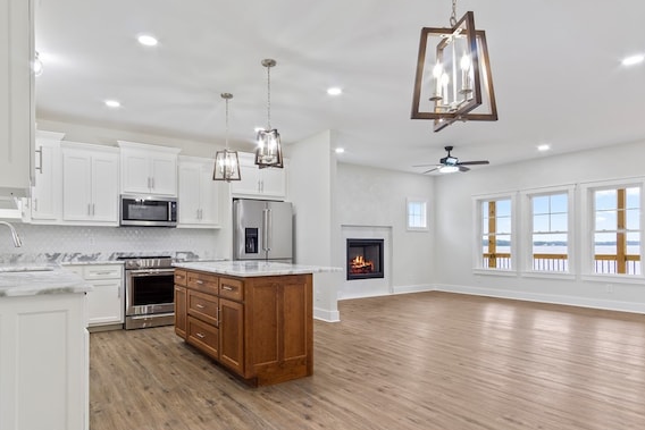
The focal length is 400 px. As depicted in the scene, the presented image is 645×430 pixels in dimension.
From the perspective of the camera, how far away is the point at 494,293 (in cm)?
855

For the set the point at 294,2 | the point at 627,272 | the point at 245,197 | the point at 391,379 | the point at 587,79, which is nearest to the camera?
the point at 294,2

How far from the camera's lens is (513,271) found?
27.0 feet

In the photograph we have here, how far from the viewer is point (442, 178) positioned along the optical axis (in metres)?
9.78

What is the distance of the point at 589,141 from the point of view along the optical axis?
6733 mm

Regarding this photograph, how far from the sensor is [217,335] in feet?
11.5

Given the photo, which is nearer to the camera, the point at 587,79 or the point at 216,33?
the point at 216,33

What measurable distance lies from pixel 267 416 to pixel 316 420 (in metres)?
0.32

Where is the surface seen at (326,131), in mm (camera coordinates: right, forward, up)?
(53, 5912, 1228)

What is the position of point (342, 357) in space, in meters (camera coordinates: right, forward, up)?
(0.19, 3.95, -1.40)

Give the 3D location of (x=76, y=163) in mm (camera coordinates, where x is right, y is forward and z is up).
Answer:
(-3161, 5073, 656)

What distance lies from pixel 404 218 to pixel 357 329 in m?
4.45

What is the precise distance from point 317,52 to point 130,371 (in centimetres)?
321

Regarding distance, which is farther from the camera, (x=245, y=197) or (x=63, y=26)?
(x=245, y=197)

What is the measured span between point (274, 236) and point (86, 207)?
257 centimetres

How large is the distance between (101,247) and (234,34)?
3868mm

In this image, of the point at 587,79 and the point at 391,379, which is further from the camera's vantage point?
the point at 587,79

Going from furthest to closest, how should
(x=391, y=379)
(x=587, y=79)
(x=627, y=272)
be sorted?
(x=627, y=272) > (x=587, y=79) > (x=391, y=379)

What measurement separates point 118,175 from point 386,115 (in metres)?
3.67

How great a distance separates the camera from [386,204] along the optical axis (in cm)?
894

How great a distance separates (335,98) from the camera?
4.59 m

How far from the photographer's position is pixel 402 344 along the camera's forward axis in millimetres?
4540

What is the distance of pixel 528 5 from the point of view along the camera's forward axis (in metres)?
2.81
